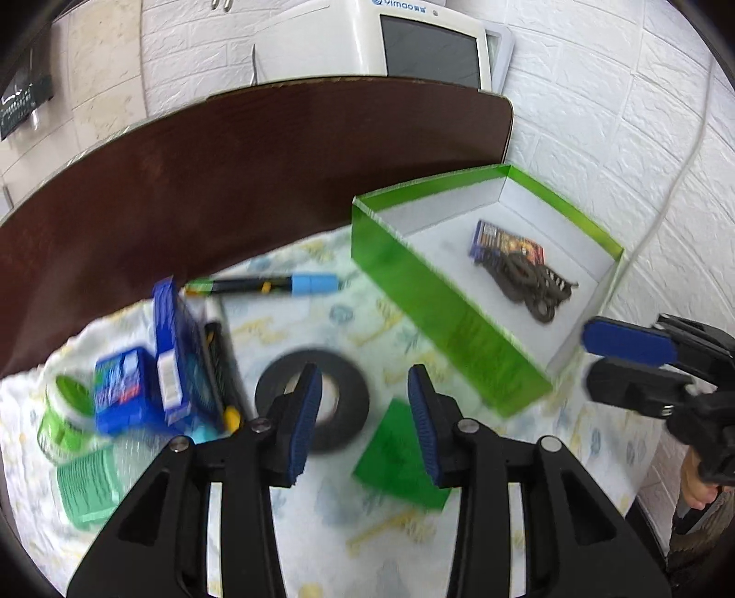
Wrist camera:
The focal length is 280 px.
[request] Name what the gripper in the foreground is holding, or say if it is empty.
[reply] nothing, it is empty
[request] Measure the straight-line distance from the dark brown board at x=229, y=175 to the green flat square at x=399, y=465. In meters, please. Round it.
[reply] 0.23m
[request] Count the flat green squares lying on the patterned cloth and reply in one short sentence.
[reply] There is one flat green square on the cloth.
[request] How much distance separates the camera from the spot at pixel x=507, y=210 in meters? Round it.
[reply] 0.38m
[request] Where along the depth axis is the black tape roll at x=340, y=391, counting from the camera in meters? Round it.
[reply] 0.18m
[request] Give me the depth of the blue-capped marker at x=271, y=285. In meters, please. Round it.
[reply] 0.23m
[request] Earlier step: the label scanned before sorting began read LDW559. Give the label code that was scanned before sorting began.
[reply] LDW559
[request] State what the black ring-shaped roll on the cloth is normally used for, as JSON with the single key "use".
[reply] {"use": "sticking or wrapping things as tape"}
